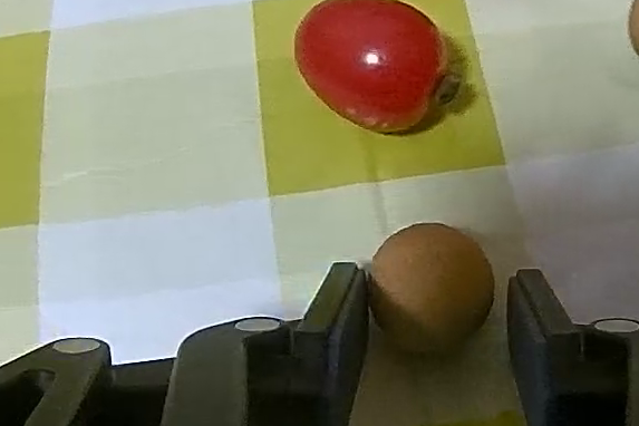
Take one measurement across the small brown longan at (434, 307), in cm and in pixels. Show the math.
Physical span ≈ 2.5 cm
Opposite edges: (426, 224), (439, 356)
Span in the image = √((439 − 426)² + (356 − 224)²) = 133 px
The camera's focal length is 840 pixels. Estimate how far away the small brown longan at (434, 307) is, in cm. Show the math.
Distance = focal length × physical span ÷ span in the image = 840 × 2.5 ÷ 133 = 15.8 cm
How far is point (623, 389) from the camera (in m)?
0.102
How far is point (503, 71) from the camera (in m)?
0.210
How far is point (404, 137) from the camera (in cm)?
19.8
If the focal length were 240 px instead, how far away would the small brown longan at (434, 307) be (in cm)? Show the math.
Distance = focal length × physical span ÷ span in the image = 240 × 2.5 ÷ 133 = 4.5 cm
